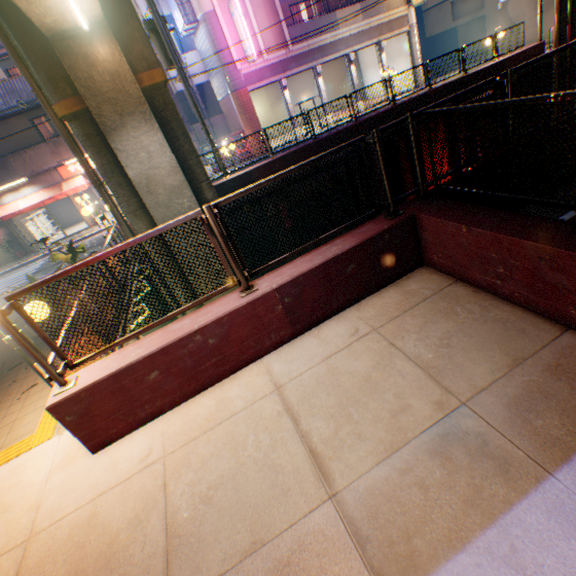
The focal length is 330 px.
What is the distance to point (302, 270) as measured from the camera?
4.57m

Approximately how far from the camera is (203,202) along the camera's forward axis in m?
11.6

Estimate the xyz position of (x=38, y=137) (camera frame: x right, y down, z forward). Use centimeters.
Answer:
(-1488, -905, 1977)

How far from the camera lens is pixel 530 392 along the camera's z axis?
304 cm

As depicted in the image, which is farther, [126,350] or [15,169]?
[15,169]

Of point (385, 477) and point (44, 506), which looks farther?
point (44, 506)

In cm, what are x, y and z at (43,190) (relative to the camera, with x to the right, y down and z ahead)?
(-1508, -606, 2062)

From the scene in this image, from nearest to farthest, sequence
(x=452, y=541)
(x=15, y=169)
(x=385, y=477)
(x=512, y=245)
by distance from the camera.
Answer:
1. (x=452, y=541)
2. (x=385, y=477)
3. (x=512, y=245)
4. (x=15, y=169)

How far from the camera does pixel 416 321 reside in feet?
14.1

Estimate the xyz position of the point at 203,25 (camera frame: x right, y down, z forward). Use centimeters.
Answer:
(-541, -1688, 2050)

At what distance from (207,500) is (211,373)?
62.0 inches

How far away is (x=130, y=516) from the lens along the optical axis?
3.52 metres

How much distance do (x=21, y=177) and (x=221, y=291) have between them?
2147 centimetres

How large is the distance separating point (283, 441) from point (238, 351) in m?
1.45

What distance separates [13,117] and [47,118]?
5.35ft

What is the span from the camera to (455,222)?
13.7ft

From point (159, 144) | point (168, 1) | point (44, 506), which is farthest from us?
point (168, 1)

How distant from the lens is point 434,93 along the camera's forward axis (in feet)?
52.0

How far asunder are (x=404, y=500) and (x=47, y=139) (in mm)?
25874

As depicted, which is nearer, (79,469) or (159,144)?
(79,469)

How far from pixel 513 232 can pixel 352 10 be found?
88.7 ft

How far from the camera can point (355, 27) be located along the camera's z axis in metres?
22.9

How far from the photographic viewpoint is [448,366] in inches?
141
